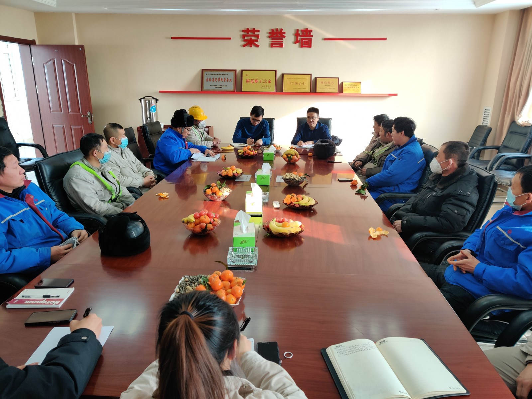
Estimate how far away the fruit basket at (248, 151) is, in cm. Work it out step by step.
Opposite edges: (237, 152), (257, 151)
Real size ≈ 24.1 cm
Apparent size = sqrt((257 - 237)^2 + (152 - 151)^2) = 20 px
Focal length ≈ 410 px
Depth = focal length * real size / apparent size = 410 * 24.1 / 20 = 494.1 cm
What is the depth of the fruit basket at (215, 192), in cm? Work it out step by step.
Opposite edges: (203, 191), (231, 191)
Real size ≈ 21.6 cm
Apparent size = 231 - 203 = 28 px
Depth = focal length * real size / apparent size = 410 * 21.6 / 28 = 316.3 cm
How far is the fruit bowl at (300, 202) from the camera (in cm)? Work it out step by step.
Opposite edges: (283, 199), (316, 204)
Real size ≈ 24.2 cm
Apparent size = sqrt((316 - 283)^2 + (204 - 199)^2) = 33 px
Depth = focal length * real size / apparent size = 410 * 24.2 / 33 = 300.7 cm
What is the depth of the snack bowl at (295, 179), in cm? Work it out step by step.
Opposite edges: (282, 178), (306, 180)
Real size ≈ 21.4 cm
Apparent size = sqrt((306 - 282)^2 + (180 - 178)^2) = 24 px
Depth = focal length * real size / apparent size = 410 * 21.4 / 24 = 365.6 cm
